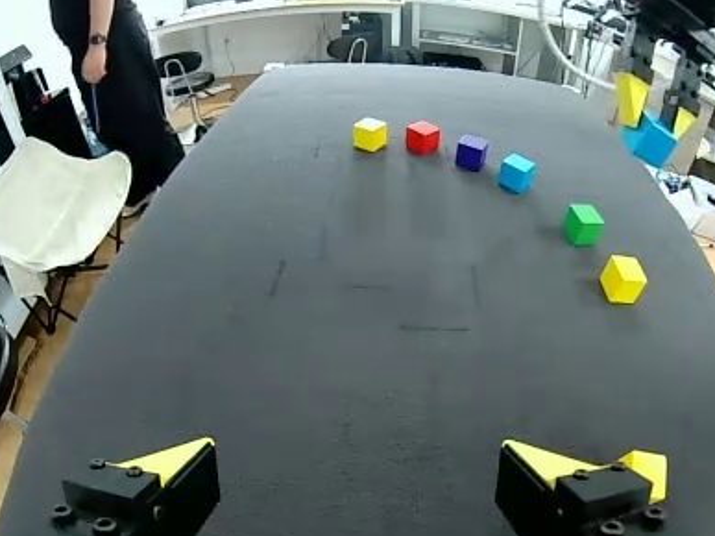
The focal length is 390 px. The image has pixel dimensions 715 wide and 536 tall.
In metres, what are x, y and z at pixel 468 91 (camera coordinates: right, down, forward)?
(0.201, -0.327, 0.643)

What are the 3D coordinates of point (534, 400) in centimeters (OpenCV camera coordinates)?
(12.3, 8.9, 23.7)

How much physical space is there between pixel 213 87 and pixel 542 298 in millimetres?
3163

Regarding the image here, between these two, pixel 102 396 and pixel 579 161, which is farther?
pixel 579 161

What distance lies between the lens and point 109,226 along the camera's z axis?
105.5cm

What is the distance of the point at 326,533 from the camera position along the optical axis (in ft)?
0.595

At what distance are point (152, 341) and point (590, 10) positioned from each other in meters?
2.628

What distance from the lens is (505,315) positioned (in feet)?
0.951

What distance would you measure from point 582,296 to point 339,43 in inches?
74.88

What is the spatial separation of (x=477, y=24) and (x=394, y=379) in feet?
9.773

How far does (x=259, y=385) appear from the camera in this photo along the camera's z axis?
25.1 centimetres

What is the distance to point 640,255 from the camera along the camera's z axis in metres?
0.340

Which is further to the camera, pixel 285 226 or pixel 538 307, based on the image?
pixel 285 226

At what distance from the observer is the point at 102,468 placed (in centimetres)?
6.4

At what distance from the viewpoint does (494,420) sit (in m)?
0.229

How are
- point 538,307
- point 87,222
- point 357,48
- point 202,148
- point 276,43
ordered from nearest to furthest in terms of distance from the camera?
point 538,307 → point 202,148 → point 87,222 → point 357,48 → point 276,43

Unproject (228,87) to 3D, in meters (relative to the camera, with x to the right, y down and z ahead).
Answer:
(-1.048, -1.500, 2.836)

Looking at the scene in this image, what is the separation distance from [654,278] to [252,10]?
102.49 inches

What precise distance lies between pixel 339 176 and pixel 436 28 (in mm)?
2719

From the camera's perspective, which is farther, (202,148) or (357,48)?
(357,48)

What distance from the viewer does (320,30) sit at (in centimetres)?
272.5

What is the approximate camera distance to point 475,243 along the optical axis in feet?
1.148

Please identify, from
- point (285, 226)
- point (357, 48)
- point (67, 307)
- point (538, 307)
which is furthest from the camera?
point (357, 48)
